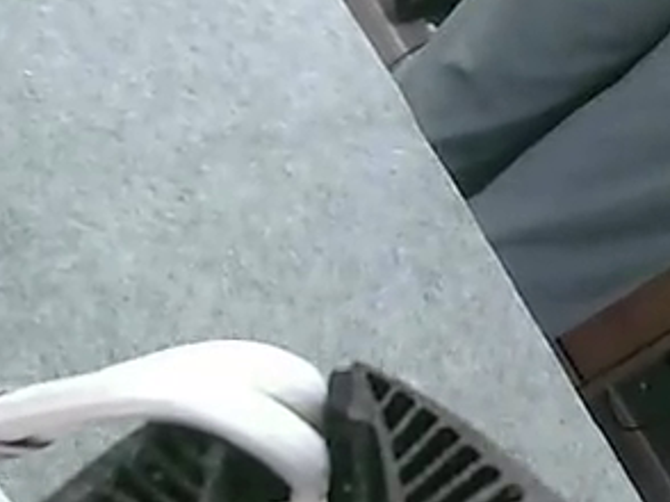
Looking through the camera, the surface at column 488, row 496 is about 10.5 centimeters away.
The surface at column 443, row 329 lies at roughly 58.0 centimeters from the camera.
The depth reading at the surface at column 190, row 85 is 57.2 centimeters.
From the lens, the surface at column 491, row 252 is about 63.7 centimeters away.
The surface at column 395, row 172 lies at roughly 62.8 centimeters from the camera.
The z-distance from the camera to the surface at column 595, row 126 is 98.7 centimeters.
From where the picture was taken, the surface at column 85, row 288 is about 46.9 centimeters away.
